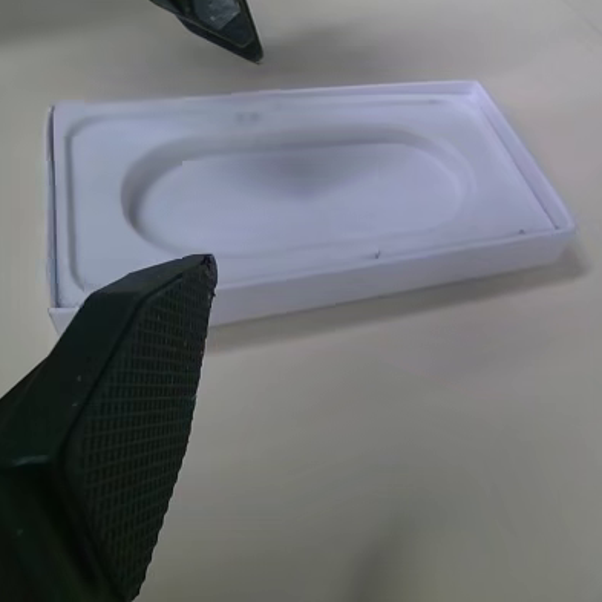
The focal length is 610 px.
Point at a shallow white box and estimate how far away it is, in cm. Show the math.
Pixel: (328, 196)
Endpoints: (49, 218), (553, 190)
Span in the image = sqrt((553 - 49)**2 + (218 - 190)**2) = 505 px
Real span ~ 17.9 cm
Depth = focal length * real span / span in the image = 610 * 17.9 / 505 = 21.6 cm
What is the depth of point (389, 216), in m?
0.220
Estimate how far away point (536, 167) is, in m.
0.237
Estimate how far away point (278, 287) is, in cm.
18.8
